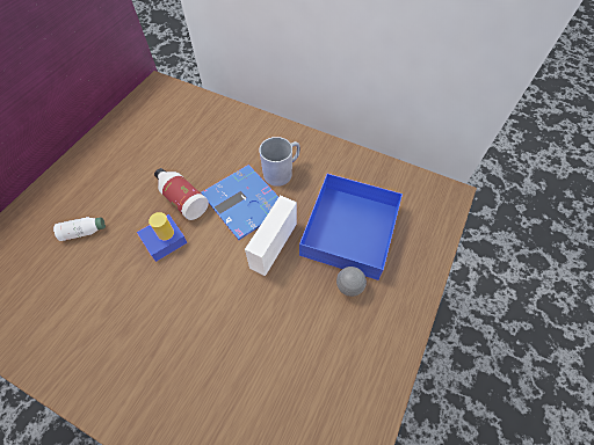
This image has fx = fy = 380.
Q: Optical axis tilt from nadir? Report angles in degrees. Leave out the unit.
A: 31
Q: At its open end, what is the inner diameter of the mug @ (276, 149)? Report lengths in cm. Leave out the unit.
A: 8.0
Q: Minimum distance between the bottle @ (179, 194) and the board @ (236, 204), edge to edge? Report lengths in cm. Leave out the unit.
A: 1.3
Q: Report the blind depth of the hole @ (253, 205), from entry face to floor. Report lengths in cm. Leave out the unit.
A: 0.6
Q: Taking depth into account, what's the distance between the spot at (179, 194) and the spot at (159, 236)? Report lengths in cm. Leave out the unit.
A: 11.7
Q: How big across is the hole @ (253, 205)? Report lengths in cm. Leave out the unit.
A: 3.0
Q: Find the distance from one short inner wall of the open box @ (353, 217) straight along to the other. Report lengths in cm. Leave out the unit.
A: 21.6
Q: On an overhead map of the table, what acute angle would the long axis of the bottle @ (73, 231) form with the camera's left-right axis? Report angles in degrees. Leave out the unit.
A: 15
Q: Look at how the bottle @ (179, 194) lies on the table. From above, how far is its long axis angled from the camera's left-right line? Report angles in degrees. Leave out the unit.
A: 44
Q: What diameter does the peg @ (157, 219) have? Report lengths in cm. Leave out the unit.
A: 4.0
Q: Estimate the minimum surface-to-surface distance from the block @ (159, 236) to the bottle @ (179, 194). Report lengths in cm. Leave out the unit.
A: 2.4
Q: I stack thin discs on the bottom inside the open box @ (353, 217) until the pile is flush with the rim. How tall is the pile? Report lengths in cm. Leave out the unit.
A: 5.9
